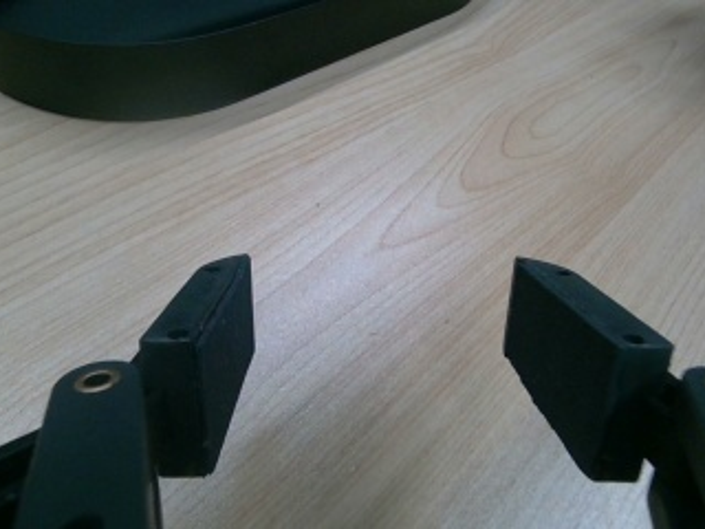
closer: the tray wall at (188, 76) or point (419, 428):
point (419, 428)
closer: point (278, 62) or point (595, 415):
point (595, 415)
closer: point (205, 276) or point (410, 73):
point (205, 276)
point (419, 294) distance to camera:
14.9 cm
